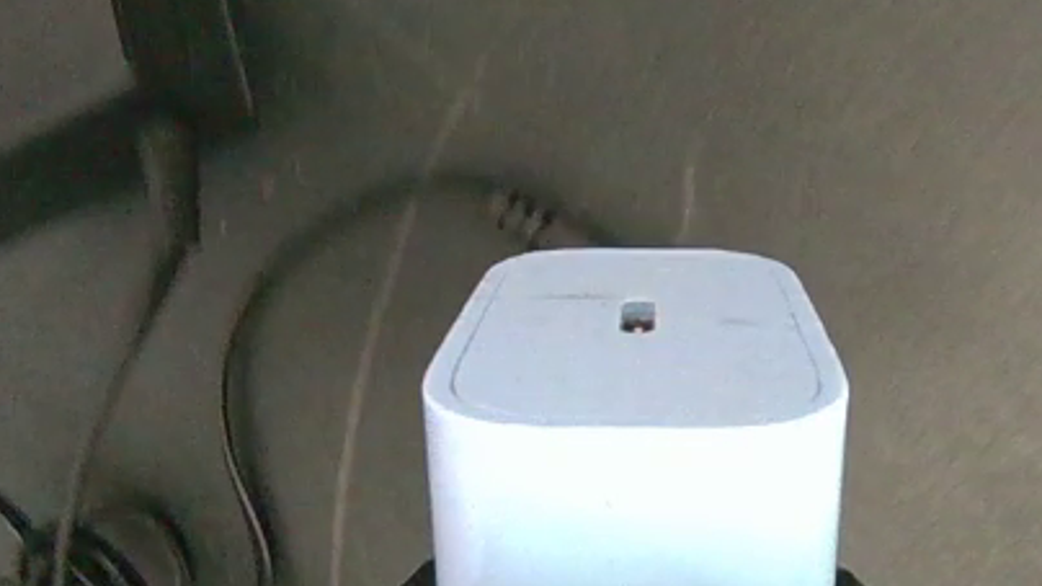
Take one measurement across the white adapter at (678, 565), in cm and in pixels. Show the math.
Real size ≈ 2.9 cm
Opposite edges: (437, 565), (834, 565)
Apparent size = 834 - 437 = 397 px
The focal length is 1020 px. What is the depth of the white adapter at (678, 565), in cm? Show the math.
Depth = focal length × real size / apparent size = 1020 × 2.9 / 397 = 7.5 cm
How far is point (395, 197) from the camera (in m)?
0.145
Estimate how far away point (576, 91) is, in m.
0.139
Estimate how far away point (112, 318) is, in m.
0.156
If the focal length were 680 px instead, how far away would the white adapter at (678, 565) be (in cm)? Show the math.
Depth = focal length × real size / apparent size = 680 × 2.9 / 397 = 5.0 cm
